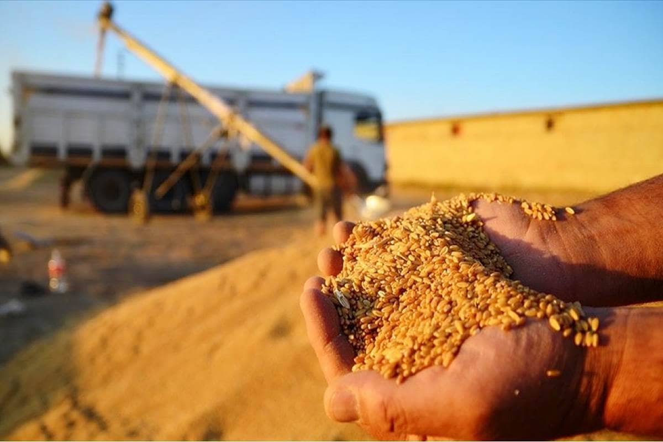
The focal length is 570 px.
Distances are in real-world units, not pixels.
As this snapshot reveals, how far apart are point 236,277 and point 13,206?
51.1 ft

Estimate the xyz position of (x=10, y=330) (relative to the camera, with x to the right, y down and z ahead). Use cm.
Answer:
(-324, 110, 571)

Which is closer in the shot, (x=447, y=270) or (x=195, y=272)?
(x=447, y=270)

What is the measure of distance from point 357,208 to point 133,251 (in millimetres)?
4322

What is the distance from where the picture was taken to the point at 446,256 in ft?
6.94

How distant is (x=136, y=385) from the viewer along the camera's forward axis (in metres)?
4.04

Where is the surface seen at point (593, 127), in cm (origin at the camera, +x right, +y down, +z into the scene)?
(895, -320, 1934)

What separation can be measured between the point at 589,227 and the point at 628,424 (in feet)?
3.47

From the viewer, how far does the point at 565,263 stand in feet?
7.55

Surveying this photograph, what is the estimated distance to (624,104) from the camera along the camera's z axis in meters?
17.8

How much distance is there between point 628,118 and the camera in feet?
57.9

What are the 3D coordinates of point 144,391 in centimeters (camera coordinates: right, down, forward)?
(-130, 118, 392)

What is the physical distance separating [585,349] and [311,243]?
4841 mm

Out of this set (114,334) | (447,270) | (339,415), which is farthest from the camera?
(114,334)

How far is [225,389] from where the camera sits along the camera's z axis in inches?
140

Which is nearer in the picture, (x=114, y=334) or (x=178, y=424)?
(x=178, y=424)

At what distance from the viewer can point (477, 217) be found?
97.7 inches

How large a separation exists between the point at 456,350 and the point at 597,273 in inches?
40.0

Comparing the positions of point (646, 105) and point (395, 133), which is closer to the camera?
point (646, 105)

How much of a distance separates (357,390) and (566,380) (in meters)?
0.56

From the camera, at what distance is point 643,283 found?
2.32m

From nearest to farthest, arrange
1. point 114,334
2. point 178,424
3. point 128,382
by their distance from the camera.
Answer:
point 178,424 → point 128,382 → point 114,334

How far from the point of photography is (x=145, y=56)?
41.4 feet
